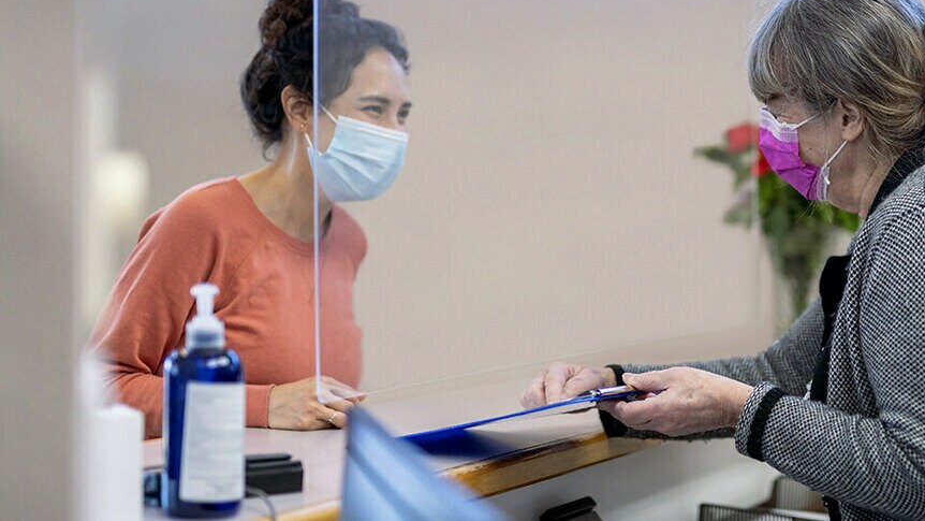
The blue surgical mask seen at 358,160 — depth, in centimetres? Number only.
175
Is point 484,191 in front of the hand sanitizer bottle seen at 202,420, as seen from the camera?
No
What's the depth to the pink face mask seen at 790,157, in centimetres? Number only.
175
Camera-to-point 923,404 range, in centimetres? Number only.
150
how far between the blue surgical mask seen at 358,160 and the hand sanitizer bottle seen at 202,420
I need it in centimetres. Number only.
43
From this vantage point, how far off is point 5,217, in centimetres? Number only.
173
